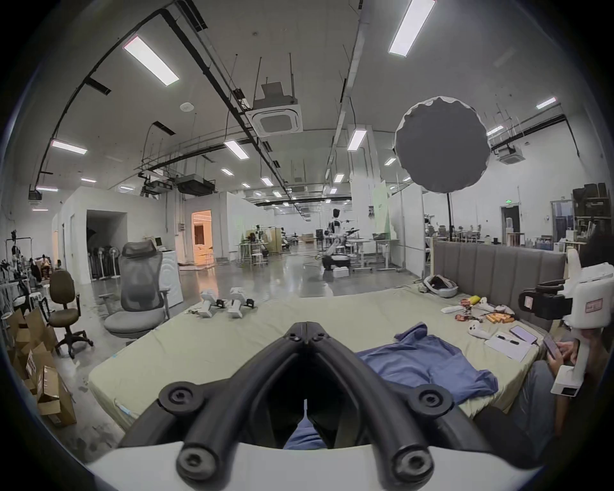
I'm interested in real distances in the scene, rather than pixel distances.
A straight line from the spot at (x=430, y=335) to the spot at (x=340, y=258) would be 3.83 m long.
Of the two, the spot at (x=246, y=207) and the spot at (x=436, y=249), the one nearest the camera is the spot at (x=436, y=249).
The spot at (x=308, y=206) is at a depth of 7.79 m.
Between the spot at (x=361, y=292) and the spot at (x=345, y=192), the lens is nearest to the spot at (x=361, y=292).
